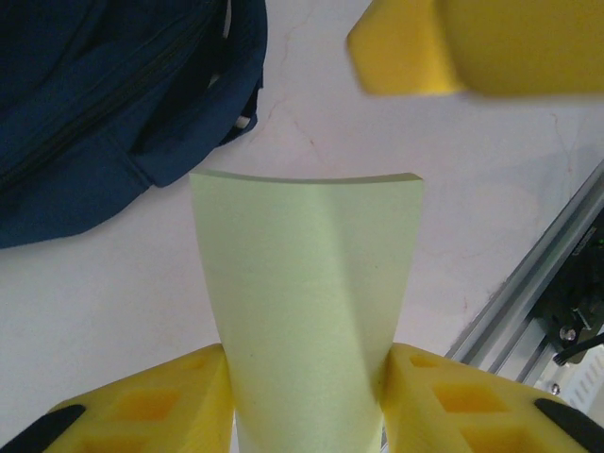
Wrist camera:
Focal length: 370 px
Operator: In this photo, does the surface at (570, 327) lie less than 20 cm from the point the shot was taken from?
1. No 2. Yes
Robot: 1
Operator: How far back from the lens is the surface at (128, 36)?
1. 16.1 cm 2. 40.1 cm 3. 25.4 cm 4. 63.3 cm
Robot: 1
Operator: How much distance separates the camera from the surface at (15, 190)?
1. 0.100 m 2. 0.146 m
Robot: 2
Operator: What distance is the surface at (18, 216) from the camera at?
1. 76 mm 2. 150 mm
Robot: 2
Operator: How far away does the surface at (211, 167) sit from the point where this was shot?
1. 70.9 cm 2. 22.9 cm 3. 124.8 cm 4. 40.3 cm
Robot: 2
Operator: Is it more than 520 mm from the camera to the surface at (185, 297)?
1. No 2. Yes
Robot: 1
